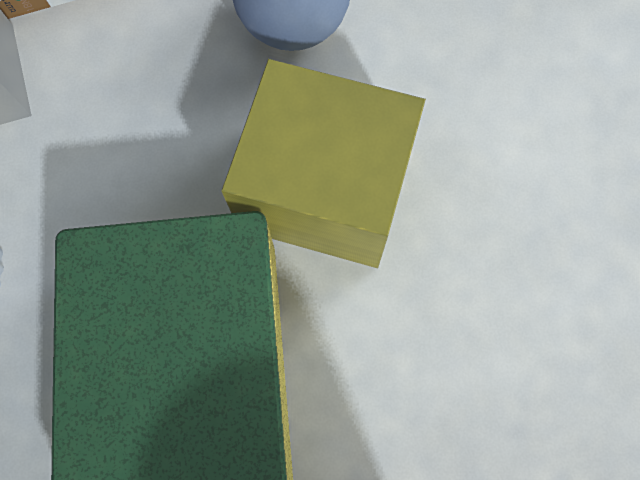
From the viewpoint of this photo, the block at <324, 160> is twenty centimetres away.
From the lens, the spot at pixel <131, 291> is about nineteen centimetres away.
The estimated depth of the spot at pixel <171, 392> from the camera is eighteen centimetres.
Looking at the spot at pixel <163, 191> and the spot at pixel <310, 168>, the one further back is the spot at pixel <163, 191>.
